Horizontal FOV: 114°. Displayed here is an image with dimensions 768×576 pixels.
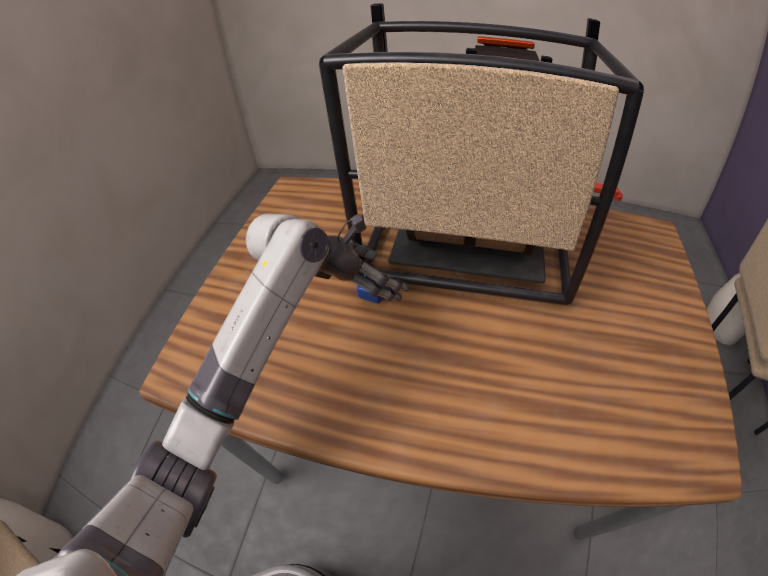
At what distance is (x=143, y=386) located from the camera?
679 millimetres

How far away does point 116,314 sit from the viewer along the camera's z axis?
163.5 centimetres

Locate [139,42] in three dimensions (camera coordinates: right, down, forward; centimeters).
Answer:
(-123.5, -124.0, 138.7)

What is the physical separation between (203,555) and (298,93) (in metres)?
2.512

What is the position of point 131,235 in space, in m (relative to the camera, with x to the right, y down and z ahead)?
(-1.302, -0.271, 1.677)

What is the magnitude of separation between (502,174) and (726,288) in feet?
5.637

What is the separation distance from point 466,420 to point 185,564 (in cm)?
125.8

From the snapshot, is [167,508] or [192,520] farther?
[192,520]

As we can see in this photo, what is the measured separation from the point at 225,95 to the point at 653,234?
2489 millimetres

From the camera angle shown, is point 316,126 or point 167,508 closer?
point 167,508

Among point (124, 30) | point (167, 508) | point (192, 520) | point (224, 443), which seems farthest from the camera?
point (124, 30)

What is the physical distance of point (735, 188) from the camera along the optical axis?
62.65 inches

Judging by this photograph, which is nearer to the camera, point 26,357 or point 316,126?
point 26,357

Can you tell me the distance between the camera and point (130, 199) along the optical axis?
5.339ft

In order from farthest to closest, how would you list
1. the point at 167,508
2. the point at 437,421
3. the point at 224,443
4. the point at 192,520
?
the point at 224,443
the point at 437,421
the point at 192,520
the point at 167,508

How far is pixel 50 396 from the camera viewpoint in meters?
1.229

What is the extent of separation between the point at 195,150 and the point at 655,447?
2.484m

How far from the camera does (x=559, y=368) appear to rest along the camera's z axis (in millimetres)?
643

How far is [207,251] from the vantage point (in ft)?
7.080

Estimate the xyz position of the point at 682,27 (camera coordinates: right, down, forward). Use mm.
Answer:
(1569, -1370, 1252)

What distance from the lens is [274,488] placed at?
1244 mm

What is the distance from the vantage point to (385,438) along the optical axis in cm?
59.2

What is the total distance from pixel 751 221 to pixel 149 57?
339.3 cm
